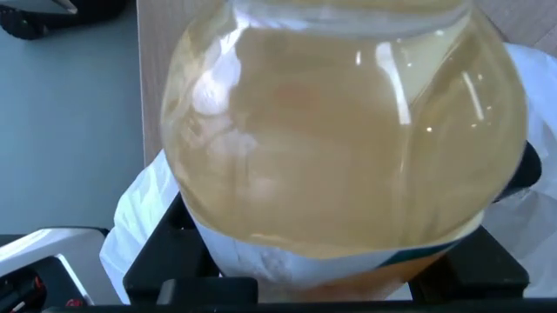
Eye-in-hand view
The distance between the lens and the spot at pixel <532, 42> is twenty-nine centimetres.
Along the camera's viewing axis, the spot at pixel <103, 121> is ninety-eight centimetres out.
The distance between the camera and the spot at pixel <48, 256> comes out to sixty-one centimetres.
